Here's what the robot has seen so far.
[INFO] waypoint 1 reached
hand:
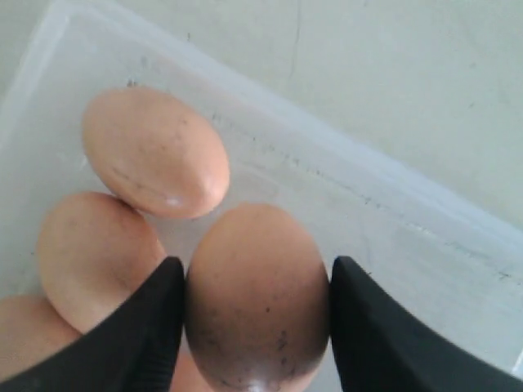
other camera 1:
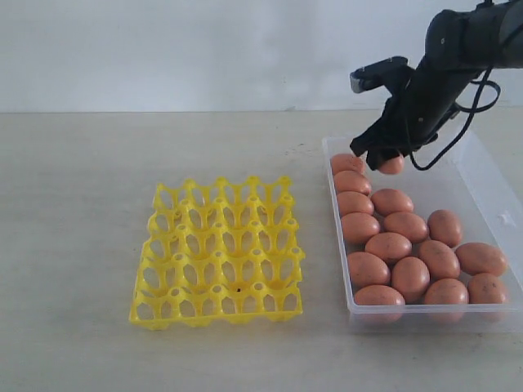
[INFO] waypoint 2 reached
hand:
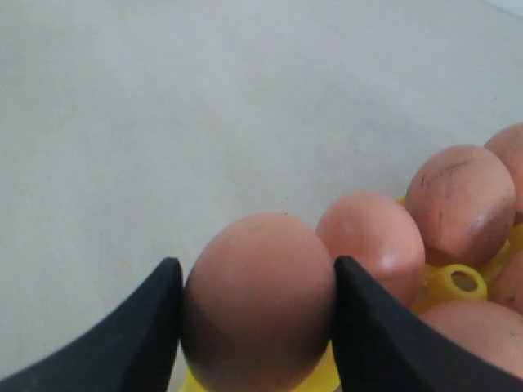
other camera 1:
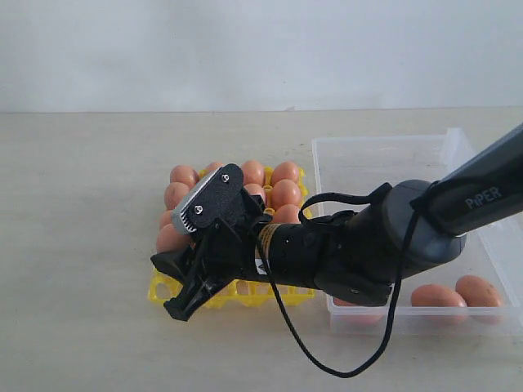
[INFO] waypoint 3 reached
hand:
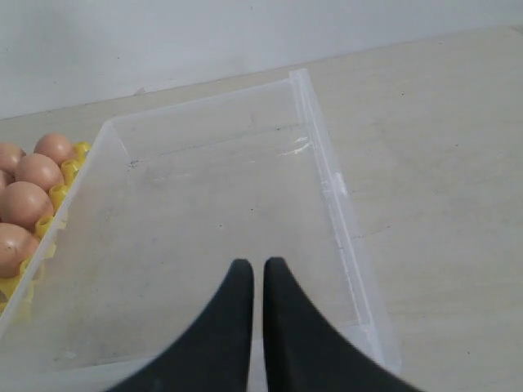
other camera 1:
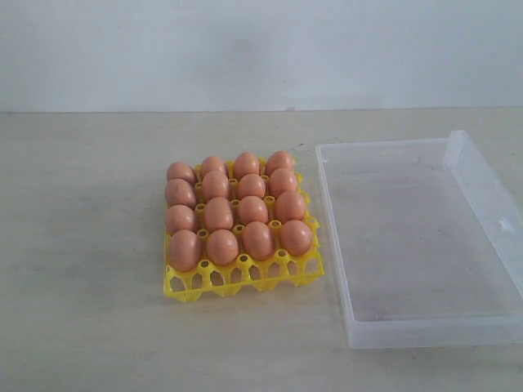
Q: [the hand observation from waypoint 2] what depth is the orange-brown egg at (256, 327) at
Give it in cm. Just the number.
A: 8.7
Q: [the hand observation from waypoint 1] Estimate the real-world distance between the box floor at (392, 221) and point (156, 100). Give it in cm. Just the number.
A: 11.7
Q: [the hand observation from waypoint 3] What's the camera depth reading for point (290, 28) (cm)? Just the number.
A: 63.4
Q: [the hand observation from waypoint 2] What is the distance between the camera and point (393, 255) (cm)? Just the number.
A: 13.8
